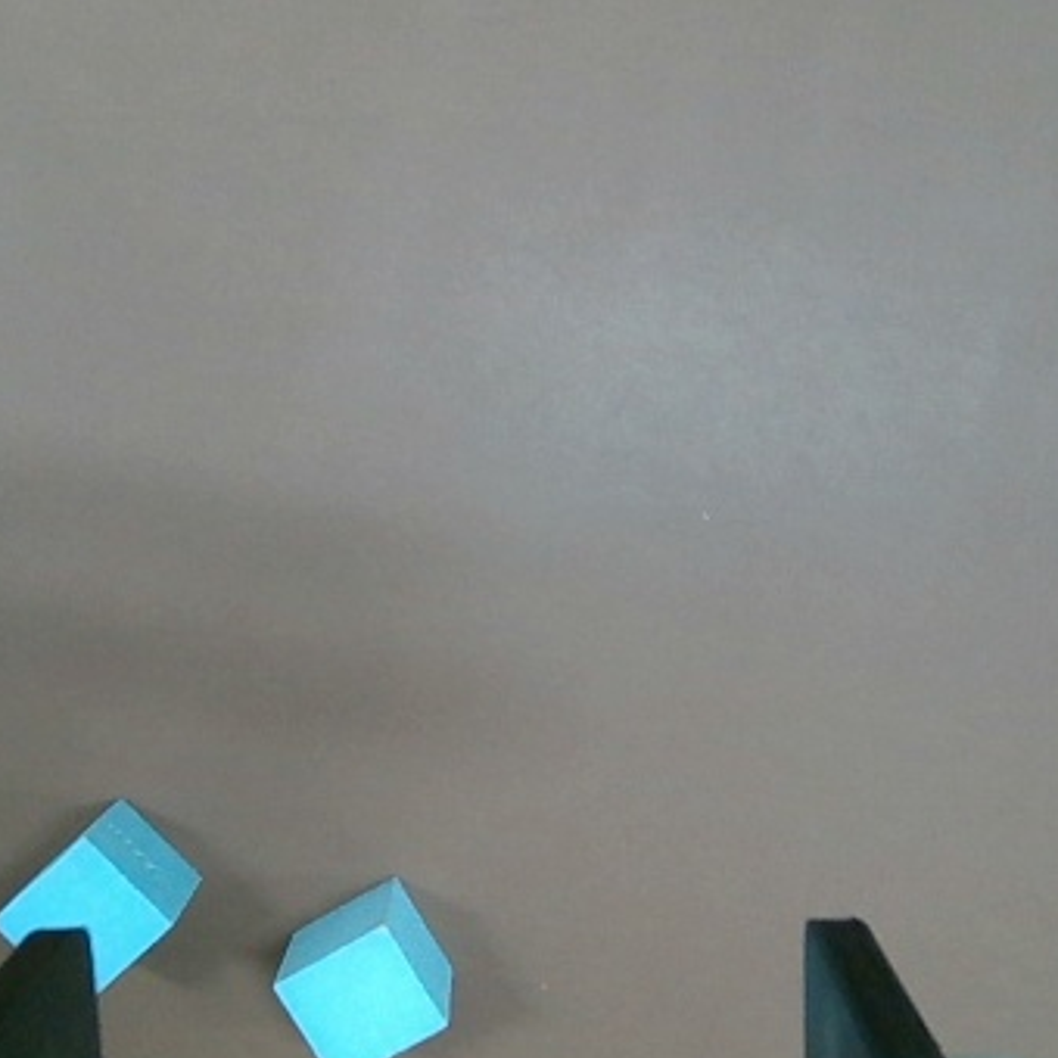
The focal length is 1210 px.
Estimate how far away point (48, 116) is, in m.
0.58
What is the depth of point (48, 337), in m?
0.59
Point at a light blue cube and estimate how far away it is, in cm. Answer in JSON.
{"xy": [362, 978], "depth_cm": 56.0}
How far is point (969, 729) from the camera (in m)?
0.62
